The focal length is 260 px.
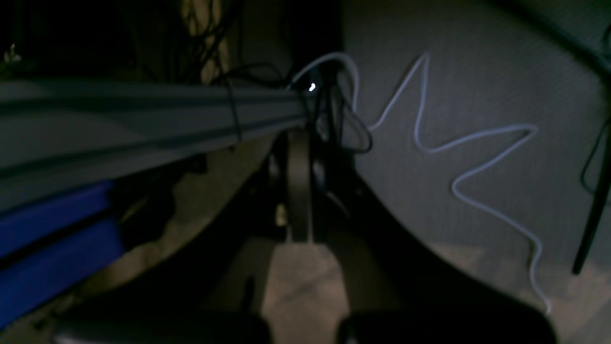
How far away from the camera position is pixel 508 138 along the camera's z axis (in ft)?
0.911

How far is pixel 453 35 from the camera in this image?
0.881ft

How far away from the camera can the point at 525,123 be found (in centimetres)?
26.9

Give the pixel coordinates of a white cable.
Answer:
(488, 133)

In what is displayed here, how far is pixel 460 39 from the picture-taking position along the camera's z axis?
0.878 ft
